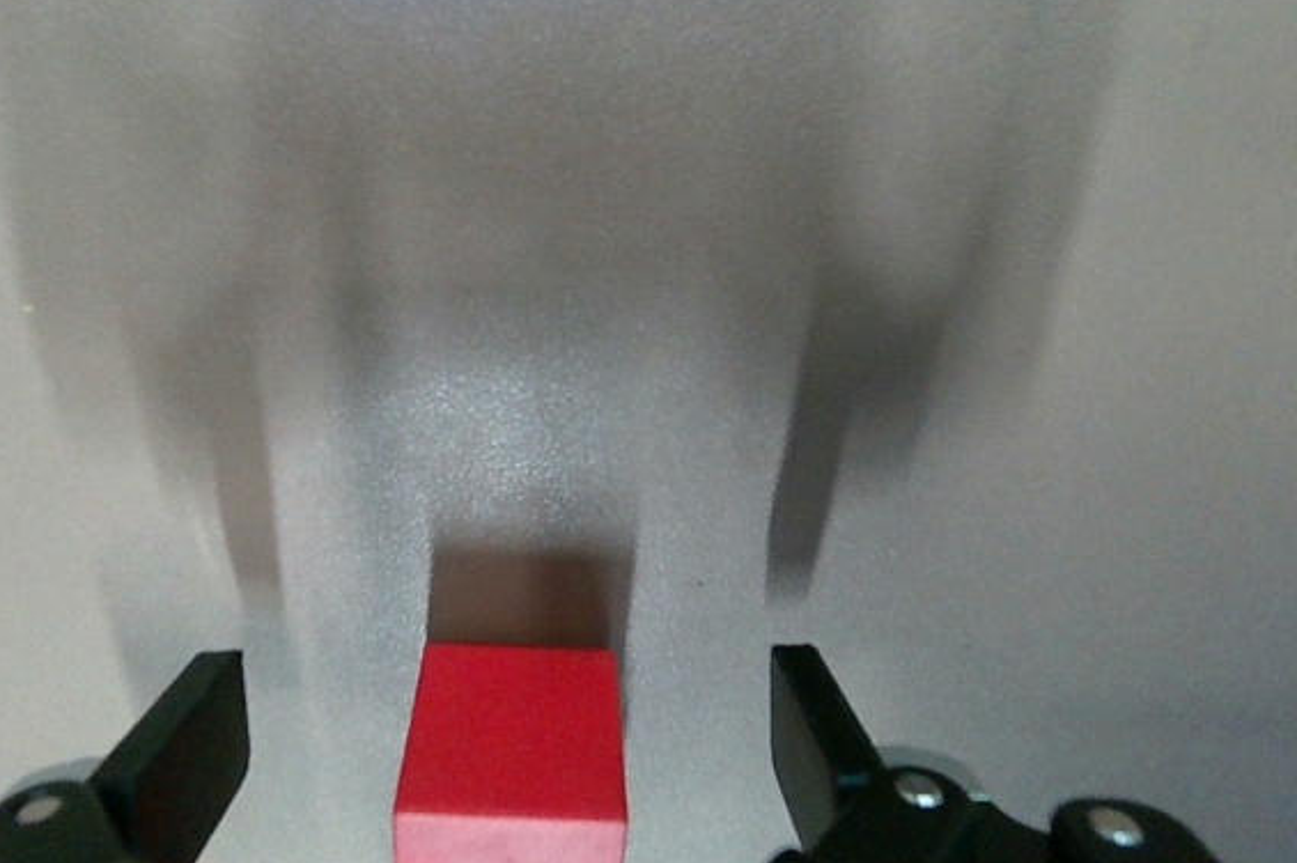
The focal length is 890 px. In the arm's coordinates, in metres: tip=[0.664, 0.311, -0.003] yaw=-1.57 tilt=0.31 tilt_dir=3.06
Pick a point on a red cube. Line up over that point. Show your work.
Red cube: at (508, 799)
Where the gripper would land: (509, 662)
Offset right in the picture ≈ 0.002 m
Offset up in the picture ≈ 0.004 m
Picture right, in the arm's axes = (cos(yaw), sin(yaw)) = (cos(-1.57), sin(-1.57)) = (0.001, -1.000)
Picture up, in the arm's axes = (-sin(yaw), cos(yaw)) = (1.000, 0.001)
Move = offset right * picture right + offset up * picture up = 0.002 * (0.001, -1.000) + 0.004 * (1.000, 0.001) = (0.004, -0.002) m
Target = tip + move = (0.664, 0.311) + (0.004, -0.002) = (0.668, 0.309) m
Length of the move = sqrt(0.004^2 + (-0.002)^2) = 0.004 m
Lined up already (within 0.02 m)? 0.004 < 0.02, so yes
